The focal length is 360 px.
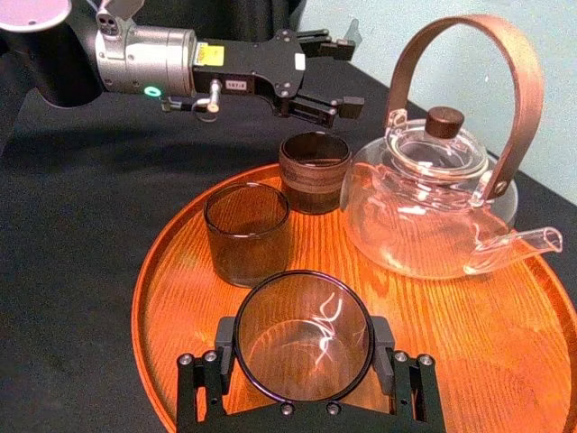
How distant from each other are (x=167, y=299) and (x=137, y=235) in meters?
0.092

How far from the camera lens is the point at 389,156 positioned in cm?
28.8

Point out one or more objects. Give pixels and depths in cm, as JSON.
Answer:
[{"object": "tray", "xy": [504, 343], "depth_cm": 25.2}]

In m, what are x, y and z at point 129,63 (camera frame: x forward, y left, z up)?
(0.294, 0.134, 0.132)

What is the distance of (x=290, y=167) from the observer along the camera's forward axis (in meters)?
0.334

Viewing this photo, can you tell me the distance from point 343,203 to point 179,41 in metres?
0.196

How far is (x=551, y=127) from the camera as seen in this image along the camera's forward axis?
393 millimetres

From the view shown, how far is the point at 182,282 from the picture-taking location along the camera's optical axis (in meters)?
0.294

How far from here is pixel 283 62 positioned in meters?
0.317

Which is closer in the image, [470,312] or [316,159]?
[470,312]

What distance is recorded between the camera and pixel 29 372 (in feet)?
0.782

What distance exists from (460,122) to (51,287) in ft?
1.143

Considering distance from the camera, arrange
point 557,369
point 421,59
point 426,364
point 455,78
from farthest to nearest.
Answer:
point 421,59, point 455,78, point 557,369, point 426,364

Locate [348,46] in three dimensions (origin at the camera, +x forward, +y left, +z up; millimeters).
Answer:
(342, -56, 170)

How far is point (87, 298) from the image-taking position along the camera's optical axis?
0.284m

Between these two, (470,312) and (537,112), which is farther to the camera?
(470,312)

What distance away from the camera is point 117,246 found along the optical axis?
329mm

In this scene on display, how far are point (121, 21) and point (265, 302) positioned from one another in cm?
25.2
